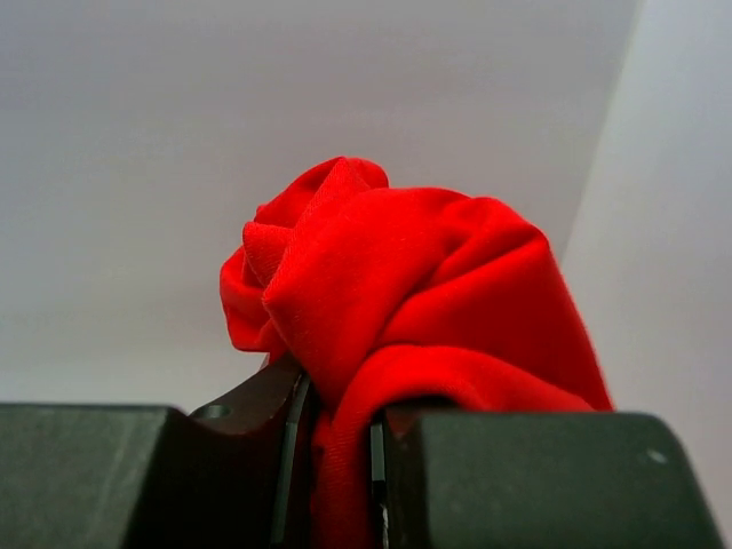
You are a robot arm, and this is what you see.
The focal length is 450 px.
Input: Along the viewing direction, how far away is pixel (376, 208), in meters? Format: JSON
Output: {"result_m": 0.103}
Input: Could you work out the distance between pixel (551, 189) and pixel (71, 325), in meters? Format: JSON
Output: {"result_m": 0.405}
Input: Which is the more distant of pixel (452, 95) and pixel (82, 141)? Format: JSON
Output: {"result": "pixel (452, 95)"}
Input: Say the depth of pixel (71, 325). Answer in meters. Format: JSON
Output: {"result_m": 0.345}
